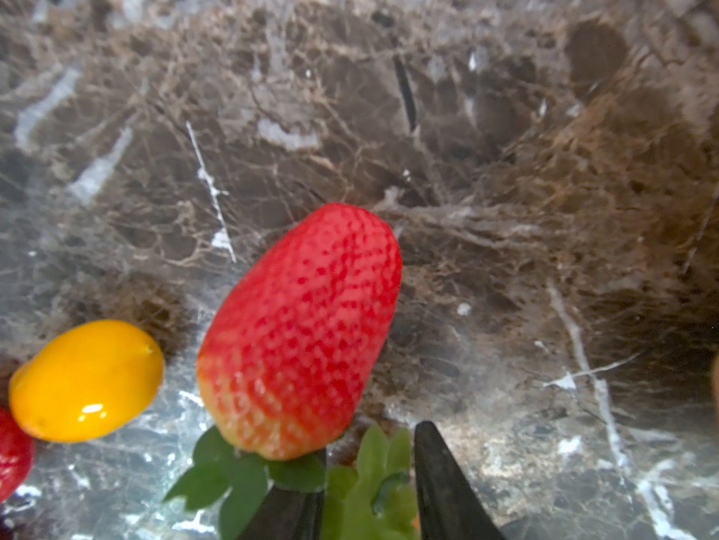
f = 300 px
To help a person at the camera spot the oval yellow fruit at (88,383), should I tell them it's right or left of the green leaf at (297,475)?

Left.

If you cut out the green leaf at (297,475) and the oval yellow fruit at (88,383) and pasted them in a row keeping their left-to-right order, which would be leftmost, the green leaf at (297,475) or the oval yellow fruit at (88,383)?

The oval yellow fruit.

